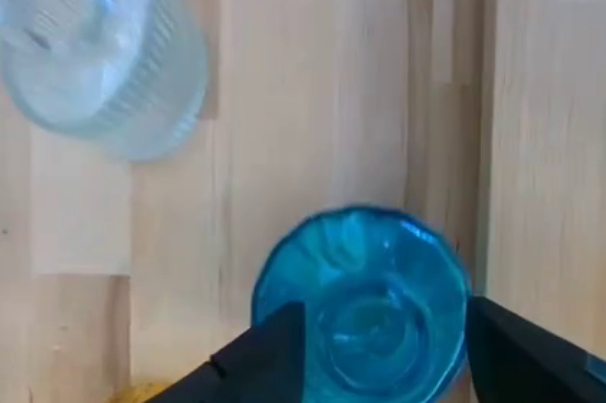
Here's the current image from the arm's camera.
| the blue vase at pixel (363, 315) left/right from fingers | Left 0.2 inches |
